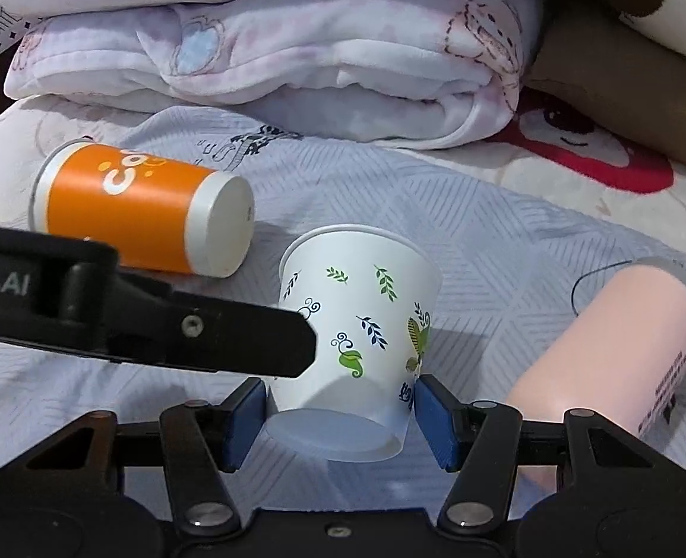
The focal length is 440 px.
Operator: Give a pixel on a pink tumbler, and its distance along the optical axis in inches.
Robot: [629, 344], 6.0 inches
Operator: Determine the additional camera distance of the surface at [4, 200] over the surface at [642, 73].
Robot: 3.0 inches.
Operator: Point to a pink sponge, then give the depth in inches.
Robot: I can't tell, because I don't see any pink sponge.
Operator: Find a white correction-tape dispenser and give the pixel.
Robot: I don't see any white correction-tape dispenser in this image.
